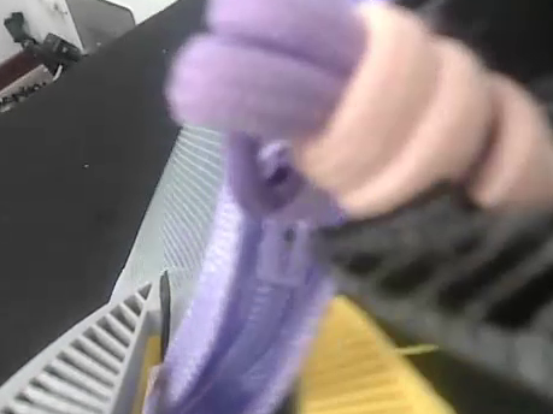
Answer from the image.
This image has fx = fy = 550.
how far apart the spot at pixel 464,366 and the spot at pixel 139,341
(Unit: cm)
approx 19.4 cm

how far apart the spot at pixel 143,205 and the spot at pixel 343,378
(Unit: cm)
approx 25.7 cm

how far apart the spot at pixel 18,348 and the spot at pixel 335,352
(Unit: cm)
approx 23.4 cm

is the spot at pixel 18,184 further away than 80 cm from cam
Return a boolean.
False

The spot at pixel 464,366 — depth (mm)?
256 mm.

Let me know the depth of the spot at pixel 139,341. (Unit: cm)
About 10.3 cm from the camera.

